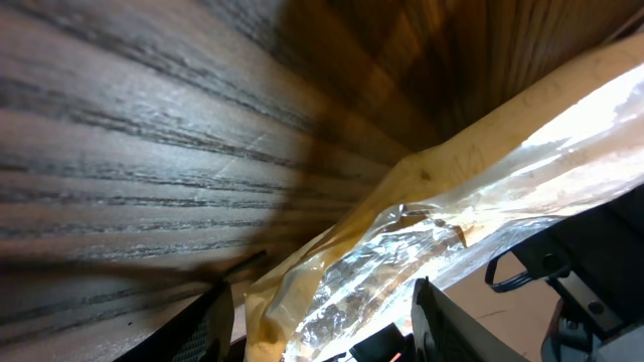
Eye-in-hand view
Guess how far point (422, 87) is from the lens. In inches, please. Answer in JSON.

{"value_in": 2.7}

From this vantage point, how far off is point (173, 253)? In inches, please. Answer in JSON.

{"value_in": 2.5}

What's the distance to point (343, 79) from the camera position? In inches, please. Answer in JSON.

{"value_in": 2.0}

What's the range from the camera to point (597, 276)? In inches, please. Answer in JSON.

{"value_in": 6.4}

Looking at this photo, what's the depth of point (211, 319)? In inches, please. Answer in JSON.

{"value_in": 3.1}

